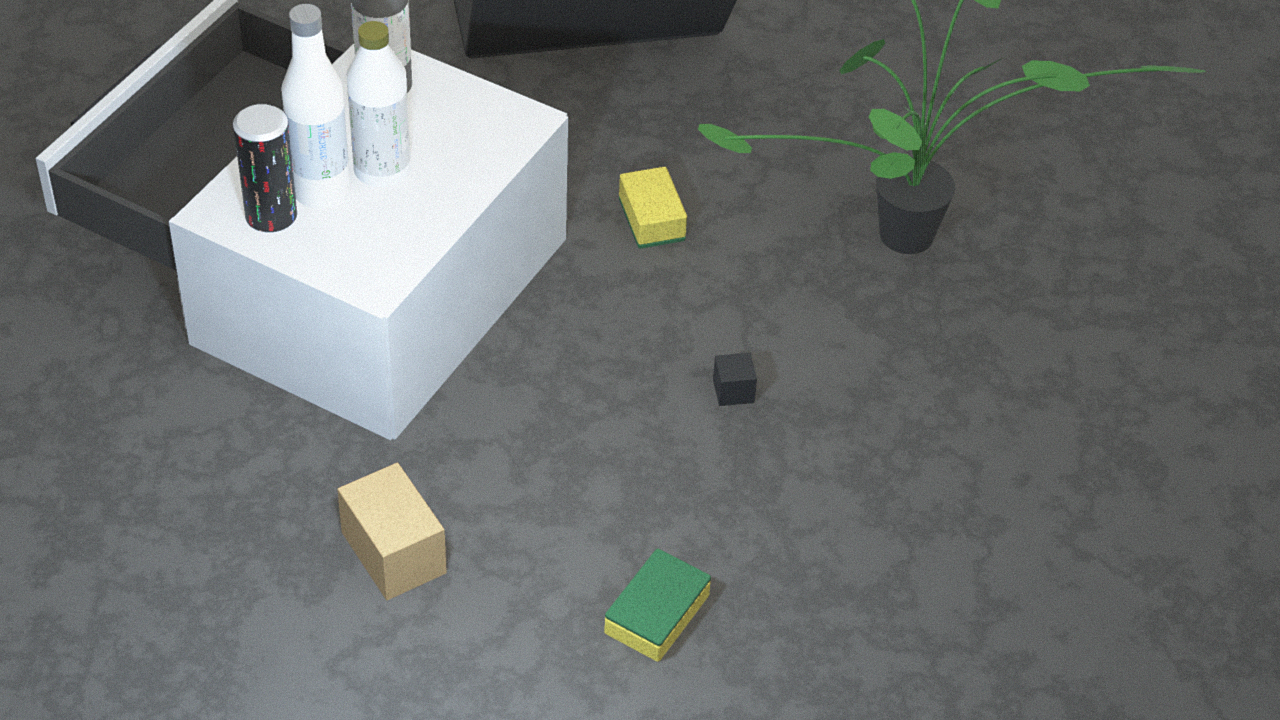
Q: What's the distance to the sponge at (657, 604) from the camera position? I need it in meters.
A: 2.17 metres.
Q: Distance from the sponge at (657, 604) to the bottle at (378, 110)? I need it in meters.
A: 0.57 metres.
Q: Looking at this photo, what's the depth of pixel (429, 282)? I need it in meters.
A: 2.25 metres.
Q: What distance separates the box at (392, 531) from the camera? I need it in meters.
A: 2.16 metres.
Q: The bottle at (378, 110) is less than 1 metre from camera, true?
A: Nope.
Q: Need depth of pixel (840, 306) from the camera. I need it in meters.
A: 2.49 metres.
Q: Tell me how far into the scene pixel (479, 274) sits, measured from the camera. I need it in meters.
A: 2.36 metres.
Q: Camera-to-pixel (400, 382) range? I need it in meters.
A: 2.29 metres.
